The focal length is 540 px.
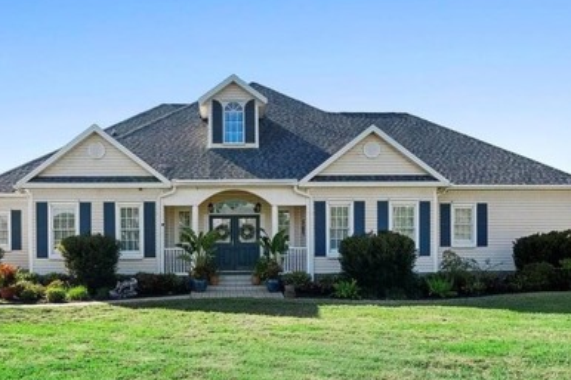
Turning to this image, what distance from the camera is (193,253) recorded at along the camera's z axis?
60.4ft

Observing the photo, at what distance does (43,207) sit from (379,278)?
1185 cm

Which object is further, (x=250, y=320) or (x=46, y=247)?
(x=46, y=247)

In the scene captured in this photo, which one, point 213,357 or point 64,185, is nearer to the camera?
point 213,357

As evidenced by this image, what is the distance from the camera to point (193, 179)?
1911cm

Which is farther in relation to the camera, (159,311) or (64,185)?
(64,185)

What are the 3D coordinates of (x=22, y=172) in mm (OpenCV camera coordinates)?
(-10661, -679, 21311)

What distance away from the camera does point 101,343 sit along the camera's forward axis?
8.71m

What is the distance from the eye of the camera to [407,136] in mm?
24522

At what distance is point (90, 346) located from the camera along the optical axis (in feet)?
27.8

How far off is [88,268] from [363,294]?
337 inches

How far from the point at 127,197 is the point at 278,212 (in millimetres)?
5596

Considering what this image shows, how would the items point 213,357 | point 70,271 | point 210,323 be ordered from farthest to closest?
point 70,271, point 210,323, point 213,357

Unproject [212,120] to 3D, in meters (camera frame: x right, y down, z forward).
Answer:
(-2.99, -2.67, 21.87)

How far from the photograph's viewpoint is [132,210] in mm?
19006

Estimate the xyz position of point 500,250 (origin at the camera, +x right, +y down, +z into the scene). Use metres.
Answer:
(8.21, 2.45, 21.41)

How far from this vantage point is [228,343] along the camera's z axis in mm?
8819

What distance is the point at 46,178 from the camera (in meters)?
18.6

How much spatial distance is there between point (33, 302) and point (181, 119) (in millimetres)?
11360

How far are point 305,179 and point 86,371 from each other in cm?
1330

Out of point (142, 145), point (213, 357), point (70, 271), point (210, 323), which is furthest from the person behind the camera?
point (142, 145)

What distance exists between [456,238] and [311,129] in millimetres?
7404

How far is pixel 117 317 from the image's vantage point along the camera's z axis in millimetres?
11866
